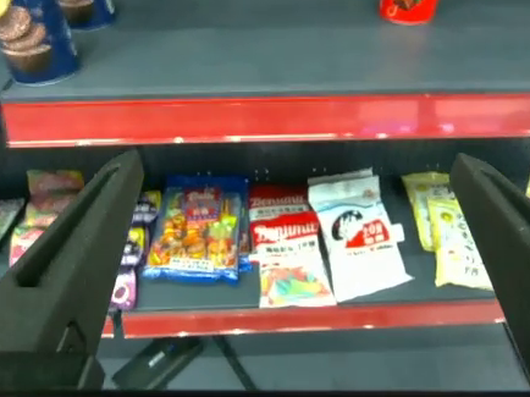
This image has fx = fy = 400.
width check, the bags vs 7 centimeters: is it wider Yes.
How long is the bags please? Approximately 16.1 centimeters.
